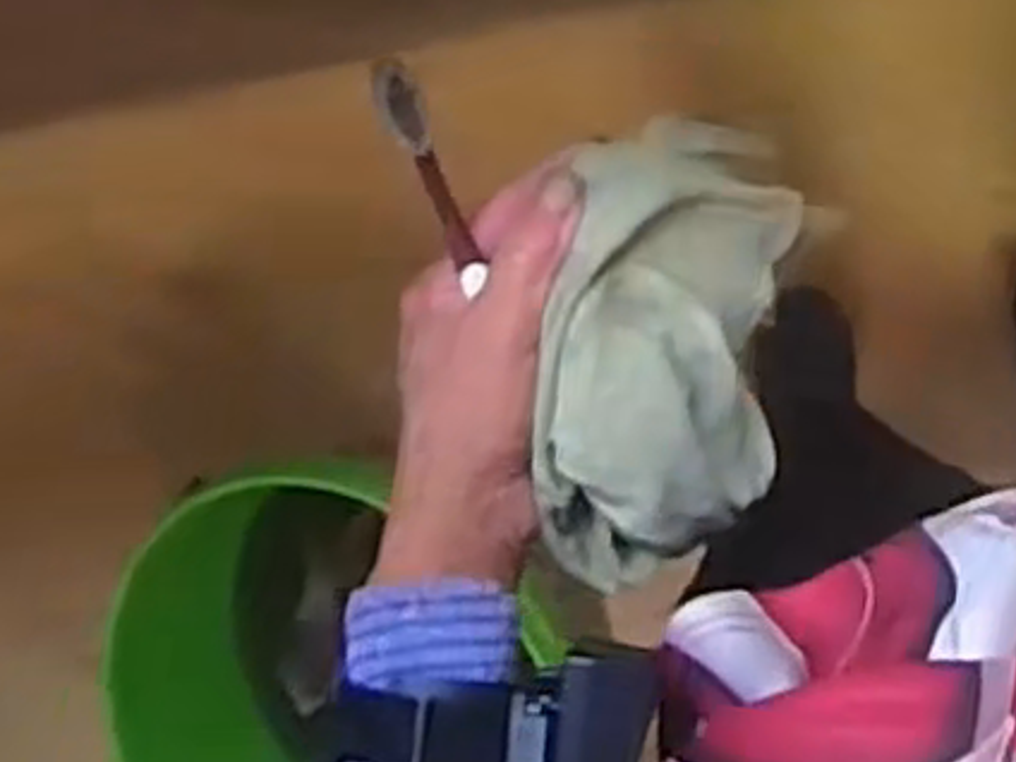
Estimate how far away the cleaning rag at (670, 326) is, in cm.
51.7
